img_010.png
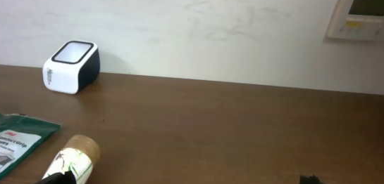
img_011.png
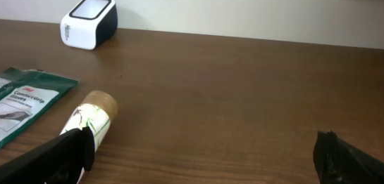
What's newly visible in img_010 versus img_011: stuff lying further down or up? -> Up
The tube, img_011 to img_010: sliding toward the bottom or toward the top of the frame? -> Toward the bottom
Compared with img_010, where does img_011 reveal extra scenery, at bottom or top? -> Bottom
